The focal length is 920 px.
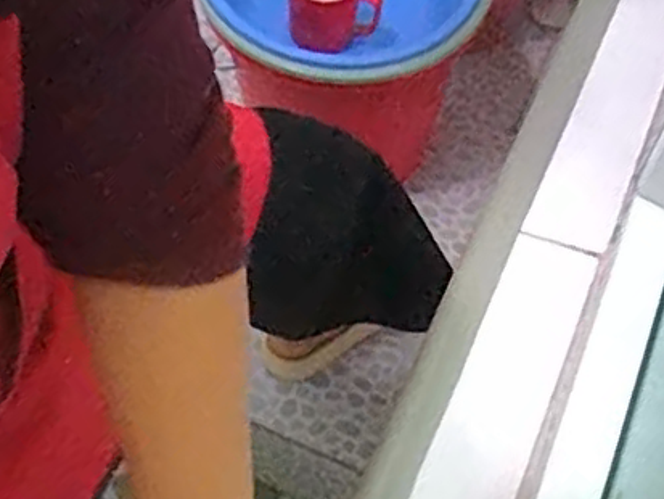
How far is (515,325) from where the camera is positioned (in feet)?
2.545

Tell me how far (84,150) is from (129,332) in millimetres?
100

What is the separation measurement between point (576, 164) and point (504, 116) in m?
0.161

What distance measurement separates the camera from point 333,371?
1158 millimetres

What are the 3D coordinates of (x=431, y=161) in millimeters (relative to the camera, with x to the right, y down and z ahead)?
(140, -123, 1294)

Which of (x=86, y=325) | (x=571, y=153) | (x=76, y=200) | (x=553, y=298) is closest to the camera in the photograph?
(x=76, y=200)

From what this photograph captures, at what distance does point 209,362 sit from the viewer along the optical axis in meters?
0.412

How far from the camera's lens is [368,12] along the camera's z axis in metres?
1.086

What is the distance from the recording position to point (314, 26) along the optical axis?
3.527 feet

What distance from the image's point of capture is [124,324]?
1.333ft

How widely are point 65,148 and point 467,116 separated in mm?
1108

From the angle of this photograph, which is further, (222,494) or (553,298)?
(553,298)

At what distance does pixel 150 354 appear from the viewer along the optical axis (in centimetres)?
40.9

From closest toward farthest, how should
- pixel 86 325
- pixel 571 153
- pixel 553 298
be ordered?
pixel 86 325 < pixel 553 298 < pixel 571 153

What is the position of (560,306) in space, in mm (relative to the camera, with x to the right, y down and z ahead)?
(187, 47, 764)

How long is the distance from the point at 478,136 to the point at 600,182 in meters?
0.209

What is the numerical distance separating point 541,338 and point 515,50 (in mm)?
756

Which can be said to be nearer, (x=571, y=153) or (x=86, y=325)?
(x=86, y=325)

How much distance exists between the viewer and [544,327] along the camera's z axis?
0.770m

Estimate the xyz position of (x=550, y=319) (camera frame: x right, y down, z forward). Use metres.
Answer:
(0.181, 0.058, 0.770)

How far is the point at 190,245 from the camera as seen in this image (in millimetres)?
349

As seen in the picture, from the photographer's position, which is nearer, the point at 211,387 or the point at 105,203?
the point at 105,203

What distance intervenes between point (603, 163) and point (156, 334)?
0.949 metres
